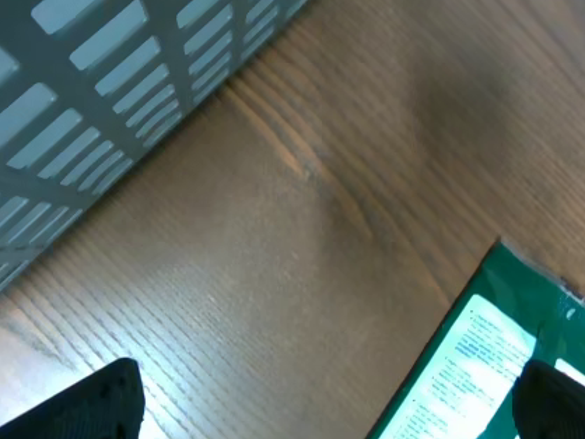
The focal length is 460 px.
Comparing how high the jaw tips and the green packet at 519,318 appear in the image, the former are lower.
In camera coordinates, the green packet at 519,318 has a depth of 11.9 inches.
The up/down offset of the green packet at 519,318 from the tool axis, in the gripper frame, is 4.6 inches down.
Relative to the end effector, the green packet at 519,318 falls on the right.
